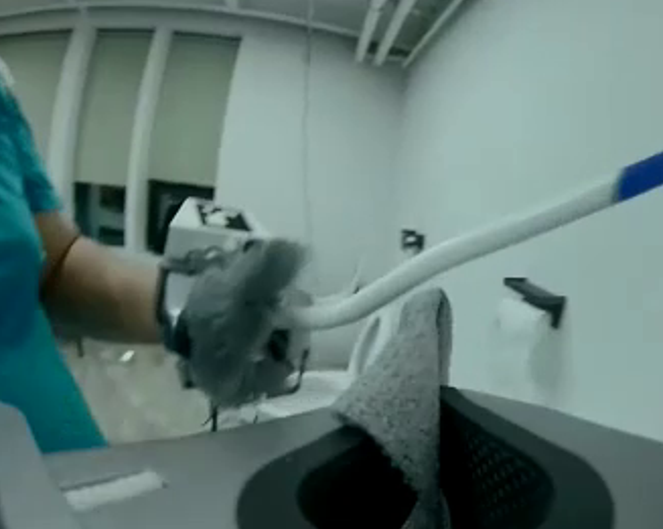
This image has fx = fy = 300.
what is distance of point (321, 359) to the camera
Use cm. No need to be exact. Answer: I'd estimate 222 centimeters.
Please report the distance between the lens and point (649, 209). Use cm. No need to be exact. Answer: 38 centimeters or so.
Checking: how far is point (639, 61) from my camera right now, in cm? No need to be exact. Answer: Roughly 36 centimeters.
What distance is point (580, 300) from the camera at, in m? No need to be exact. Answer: The camera is 0.58 meters from point (580, 300).
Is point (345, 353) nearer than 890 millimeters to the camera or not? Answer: no
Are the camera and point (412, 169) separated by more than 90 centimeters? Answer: yes
